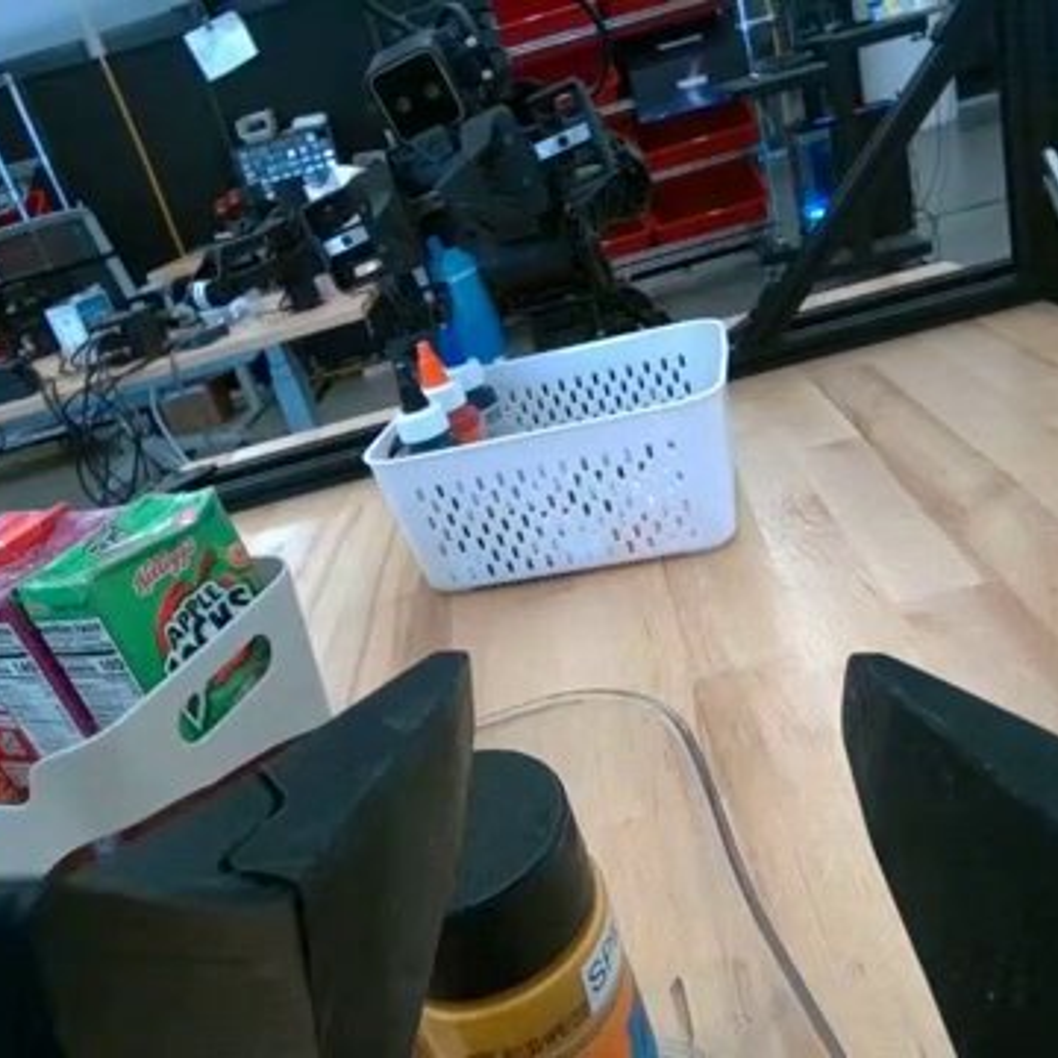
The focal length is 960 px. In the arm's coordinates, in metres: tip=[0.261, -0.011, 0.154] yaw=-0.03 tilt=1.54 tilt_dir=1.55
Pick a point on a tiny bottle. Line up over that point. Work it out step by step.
Tiny bottle: at (442, 392)
Going straight down, the gripper lands: below the picture
Gap right in the picture ≈ -0.102 m
Gap up in the picture ≈ 0.431 m
Picture right, in the arm's axes = (cos(yaw), sin(yaw)) = (cos(-0.03), sin(-0.03)) = (1.000, -0.030)
Picture up, in the arm's axes = (-sin(yaw), cos(yaw)) = (0.030, 1.000)
Move = gap right * picture right + gap up * picture up = -0.102 * (1.000, -0.030) + 0.431 * (0.030, 1.000) = (-0.089, 0.434) m
Goal = tip + move = (0.261, -0.011) + (-0.089, 0.434) = (0.172, 0.423) m
Length of the move = sqrt((-0.089)^2 + 0.434^2) = 0.443 m
Already lined up (within 0.02 m)? 0.443 >= 0.02, so no
